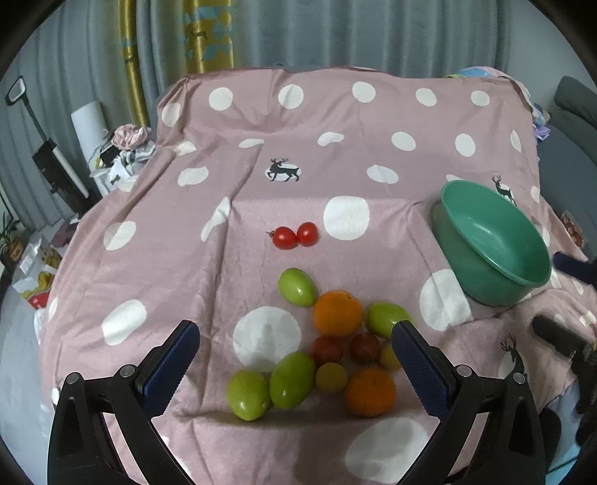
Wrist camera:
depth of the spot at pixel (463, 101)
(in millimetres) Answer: Around 436 mm
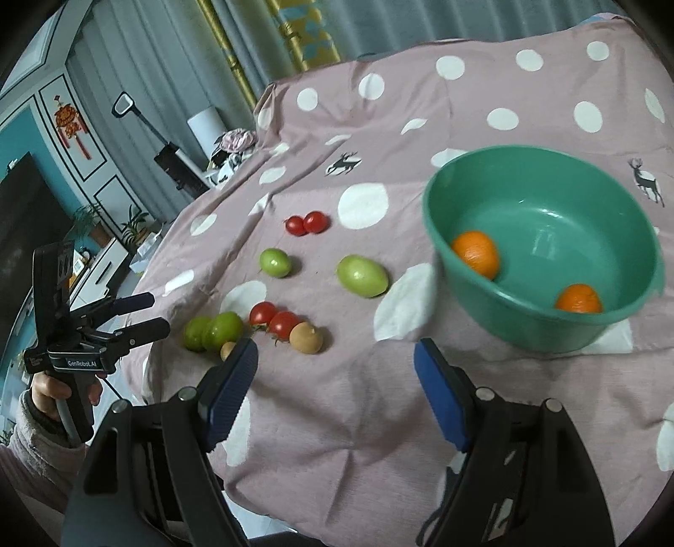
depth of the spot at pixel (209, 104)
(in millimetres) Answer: Around 1057 mm
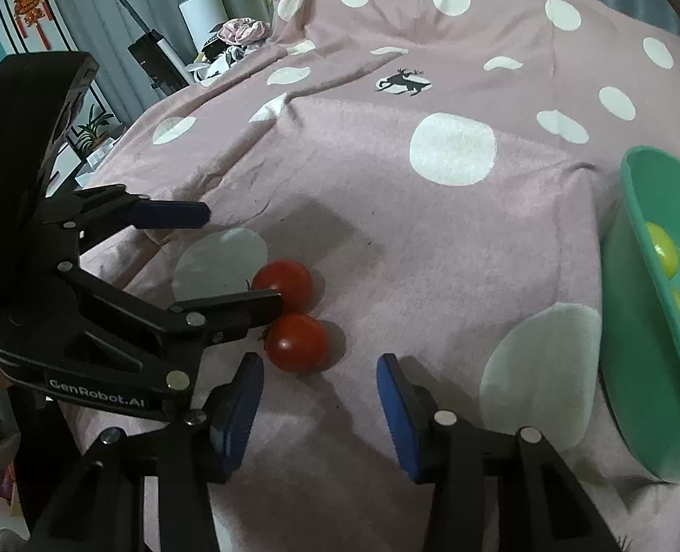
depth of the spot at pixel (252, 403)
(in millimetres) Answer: Around 95 mm
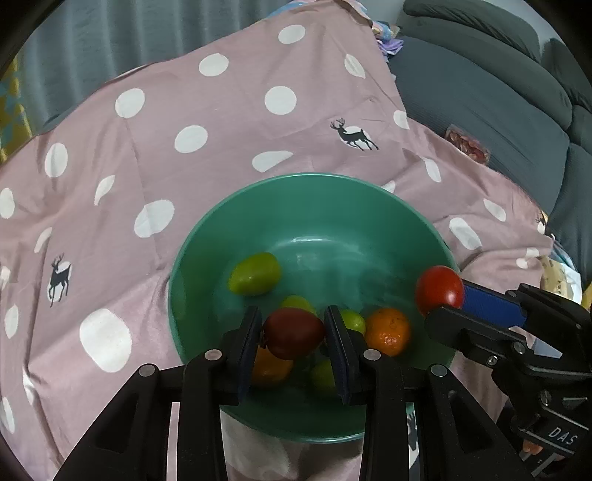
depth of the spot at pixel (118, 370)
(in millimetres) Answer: Around 158 mm
